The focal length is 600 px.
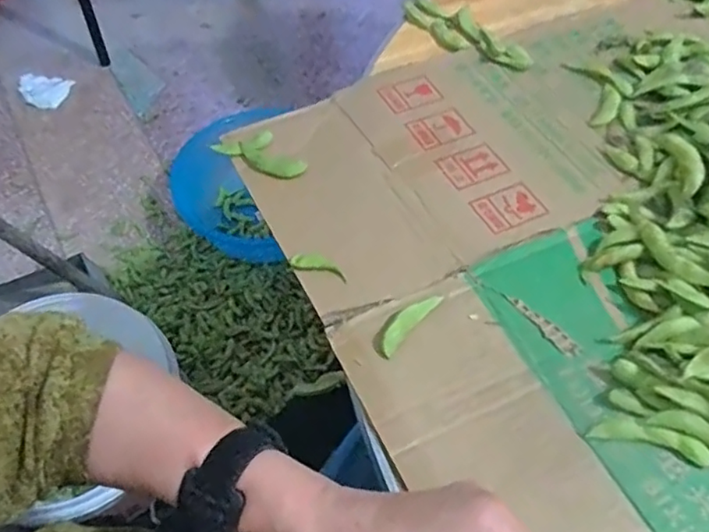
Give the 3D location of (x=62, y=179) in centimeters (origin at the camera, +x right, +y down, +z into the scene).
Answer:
(-78.5, -23.3, 156.3)

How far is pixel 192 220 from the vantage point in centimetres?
146.9

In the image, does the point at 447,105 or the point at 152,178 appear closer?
the point at 447,105

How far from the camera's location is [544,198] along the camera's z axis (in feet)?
1.648

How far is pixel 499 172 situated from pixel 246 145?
0.725ft

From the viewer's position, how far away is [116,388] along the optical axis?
12.50 inches

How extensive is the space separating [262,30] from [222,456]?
1.821m

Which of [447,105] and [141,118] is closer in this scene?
[447,105]

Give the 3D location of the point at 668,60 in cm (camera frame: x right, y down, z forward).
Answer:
(29.1, -19.1, 57.7)

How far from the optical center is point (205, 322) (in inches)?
46.91

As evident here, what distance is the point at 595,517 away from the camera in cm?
35.9

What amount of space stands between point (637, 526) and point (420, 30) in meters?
0.500

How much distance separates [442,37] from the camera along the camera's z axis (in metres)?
0.633

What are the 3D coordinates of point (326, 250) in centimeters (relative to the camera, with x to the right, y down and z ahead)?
(-2.2, -1.2, 46.5)

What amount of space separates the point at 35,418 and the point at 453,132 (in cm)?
40.4

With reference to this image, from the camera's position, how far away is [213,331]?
3.845 feet

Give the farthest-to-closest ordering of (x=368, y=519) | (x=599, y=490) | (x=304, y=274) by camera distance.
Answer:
(x=304, y=274), (x=599, y=490), (x=368, y=519)

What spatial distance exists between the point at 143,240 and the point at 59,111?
573 mm

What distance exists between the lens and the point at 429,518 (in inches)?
10.42

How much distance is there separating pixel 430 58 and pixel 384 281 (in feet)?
0.922

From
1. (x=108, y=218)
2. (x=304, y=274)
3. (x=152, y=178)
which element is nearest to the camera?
(x=304, y=274)

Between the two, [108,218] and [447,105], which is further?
[108,218]

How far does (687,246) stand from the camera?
0.445m
